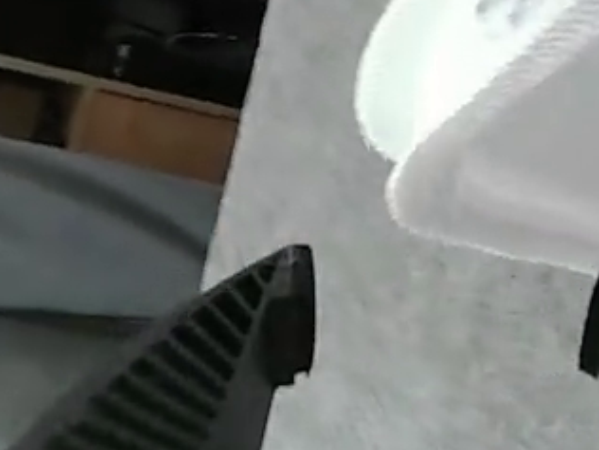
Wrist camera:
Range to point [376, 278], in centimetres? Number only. 46.4
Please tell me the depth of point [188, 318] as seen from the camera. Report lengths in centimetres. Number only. 11.3
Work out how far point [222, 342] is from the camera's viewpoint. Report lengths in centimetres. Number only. 10.9
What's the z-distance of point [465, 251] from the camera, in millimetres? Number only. 412
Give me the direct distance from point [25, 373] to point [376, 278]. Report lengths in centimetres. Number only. 59.4
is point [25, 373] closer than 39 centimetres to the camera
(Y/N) N.
